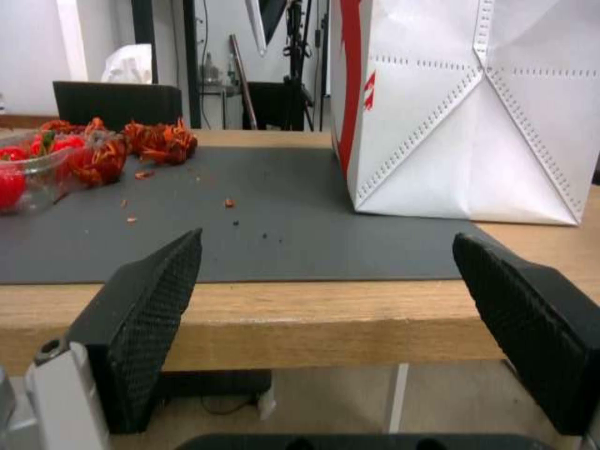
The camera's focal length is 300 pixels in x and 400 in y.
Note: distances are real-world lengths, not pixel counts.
distance from pixel column 37, row 120 to pixel column 177, row 422 is roughly 0.78 metres
Of the two, pixel column 177, row 422 and pixel column 41, row 240, the one nearest the camera is pixel column 41, row 240.
Pixel column 114, row 374 is at a depth of 0.07 metres.
From pixel column 10, row 350 to pixel column 260, row 405 it is 1.05 metres.
